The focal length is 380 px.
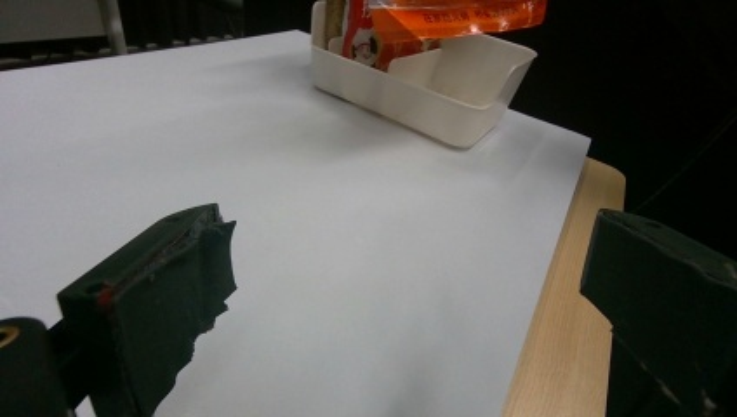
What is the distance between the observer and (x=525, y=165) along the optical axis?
15.64 inches

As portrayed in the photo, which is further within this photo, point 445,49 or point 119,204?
point 445,49

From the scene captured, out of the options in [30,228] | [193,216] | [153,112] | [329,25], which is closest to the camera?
[193,216]

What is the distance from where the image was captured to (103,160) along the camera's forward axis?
0.274 metres

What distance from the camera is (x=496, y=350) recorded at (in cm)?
20.8

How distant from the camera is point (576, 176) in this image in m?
0.402

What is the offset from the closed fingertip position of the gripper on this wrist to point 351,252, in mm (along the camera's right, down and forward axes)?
(-21, 21, 134)

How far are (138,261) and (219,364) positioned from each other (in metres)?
0.131

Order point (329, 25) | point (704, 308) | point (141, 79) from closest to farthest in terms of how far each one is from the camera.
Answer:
point (704, 308) → point (141, 79) → point (329, 25)

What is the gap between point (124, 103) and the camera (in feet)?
1.137

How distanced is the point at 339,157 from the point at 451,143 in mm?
124

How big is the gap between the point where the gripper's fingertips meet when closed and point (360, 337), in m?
0.105

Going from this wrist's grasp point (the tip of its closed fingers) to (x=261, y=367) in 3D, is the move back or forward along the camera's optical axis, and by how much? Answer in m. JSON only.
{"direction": "forward", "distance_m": 0.062}

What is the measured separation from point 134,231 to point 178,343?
0.620 ft

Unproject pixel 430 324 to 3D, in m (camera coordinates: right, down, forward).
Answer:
(0.035, 0.065, 0.214)

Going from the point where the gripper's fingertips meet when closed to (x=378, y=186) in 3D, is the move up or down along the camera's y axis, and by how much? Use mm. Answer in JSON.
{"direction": "up", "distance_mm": 26}

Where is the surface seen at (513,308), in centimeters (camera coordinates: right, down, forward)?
(9.0, 6.2, 23.5)

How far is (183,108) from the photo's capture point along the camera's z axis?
36.0cm

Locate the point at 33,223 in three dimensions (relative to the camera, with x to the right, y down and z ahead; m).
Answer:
(-0.194, 0.008, 0.217)

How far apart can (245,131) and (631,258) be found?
1.087 ft

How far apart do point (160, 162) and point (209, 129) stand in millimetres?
65

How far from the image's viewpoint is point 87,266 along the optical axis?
0.201 meters

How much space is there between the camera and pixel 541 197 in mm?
353

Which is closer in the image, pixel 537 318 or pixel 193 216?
pixel 193 216

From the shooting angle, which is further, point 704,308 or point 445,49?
point 445,49

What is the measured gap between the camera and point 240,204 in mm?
265

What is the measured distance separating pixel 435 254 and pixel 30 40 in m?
1.786
